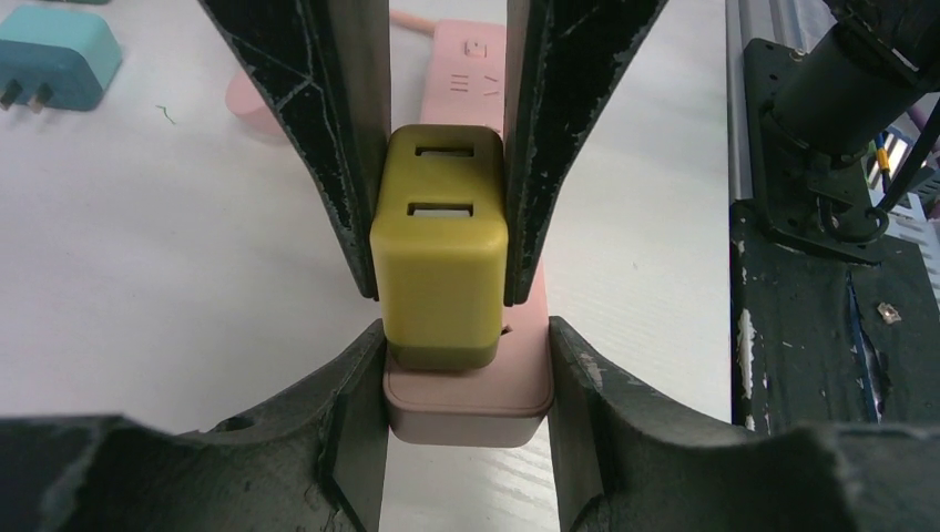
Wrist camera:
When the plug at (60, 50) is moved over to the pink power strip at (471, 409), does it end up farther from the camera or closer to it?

Closer

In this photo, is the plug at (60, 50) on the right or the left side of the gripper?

Left

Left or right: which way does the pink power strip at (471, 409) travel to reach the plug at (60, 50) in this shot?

Left

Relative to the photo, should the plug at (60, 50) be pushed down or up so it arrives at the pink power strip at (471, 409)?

Down

